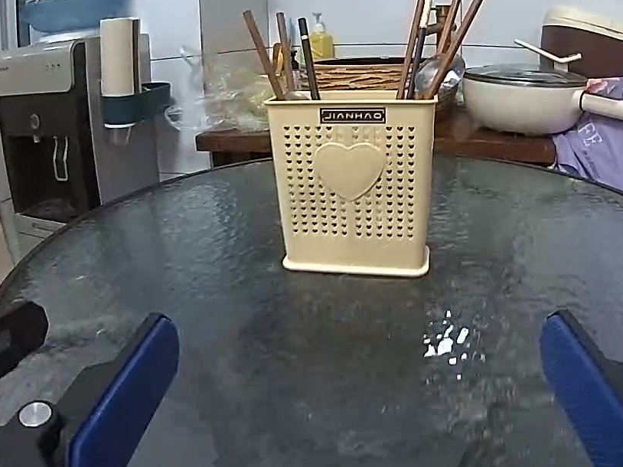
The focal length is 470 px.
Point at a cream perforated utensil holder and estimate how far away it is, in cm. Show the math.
Location: (351, 154)
Opposite edges: (276, 178), (431, 185)
Size in pixels = √((431 − 276)² + (185 − 178)²) = 155 px
True size ≈ 13.2 cm
Distance = focal length × true size ÷ size in pixels = 470 × 13.2 ÷ 155 = 40.0 cm
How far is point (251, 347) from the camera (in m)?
0.320
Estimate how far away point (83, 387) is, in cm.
8.0
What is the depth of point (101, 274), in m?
0.416
